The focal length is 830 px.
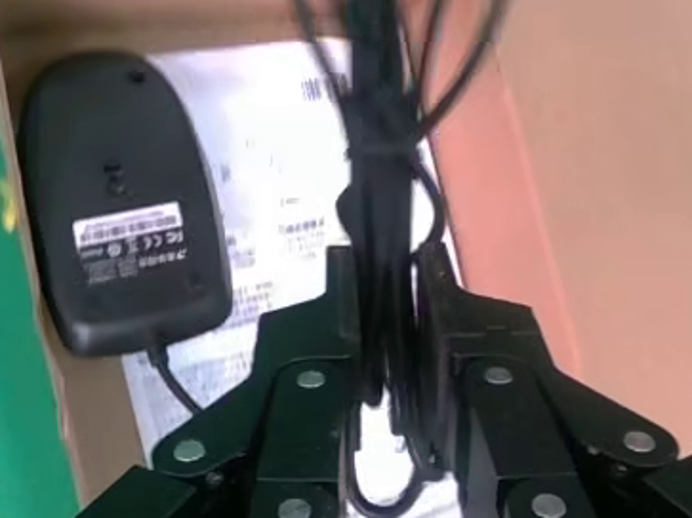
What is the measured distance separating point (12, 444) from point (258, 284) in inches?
4.04

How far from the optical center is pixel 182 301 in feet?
0.880

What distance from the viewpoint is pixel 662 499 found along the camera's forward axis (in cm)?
9.1

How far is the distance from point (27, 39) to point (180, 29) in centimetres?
5.7

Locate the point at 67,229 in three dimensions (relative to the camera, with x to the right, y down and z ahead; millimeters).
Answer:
(-86, -9, 255)

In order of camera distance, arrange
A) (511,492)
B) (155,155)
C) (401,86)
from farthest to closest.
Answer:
1. (155,155)
2. (401,86)
3. (511,492)

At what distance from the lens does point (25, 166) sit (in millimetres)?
258

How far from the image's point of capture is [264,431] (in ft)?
0.351

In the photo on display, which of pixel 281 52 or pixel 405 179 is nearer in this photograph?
pixel 405 179

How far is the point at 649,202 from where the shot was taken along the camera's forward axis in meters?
0.315

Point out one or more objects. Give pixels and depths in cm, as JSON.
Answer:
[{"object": "white leaflet", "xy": [288, 159], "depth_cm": 33.3}, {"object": "black mouse", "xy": [121, 204], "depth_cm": 26.4}]

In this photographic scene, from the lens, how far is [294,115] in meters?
0.337

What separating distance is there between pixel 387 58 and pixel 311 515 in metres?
0.077

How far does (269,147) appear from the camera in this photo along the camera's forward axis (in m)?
0.329

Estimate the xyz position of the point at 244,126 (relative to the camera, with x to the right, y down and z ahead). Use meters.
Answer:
(-0.040, -0.052, 0.326)

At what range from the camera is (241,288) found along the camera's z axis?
31.3 cm

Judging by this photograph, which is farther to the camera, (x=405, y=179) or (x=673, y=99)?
(x=673, y=99)
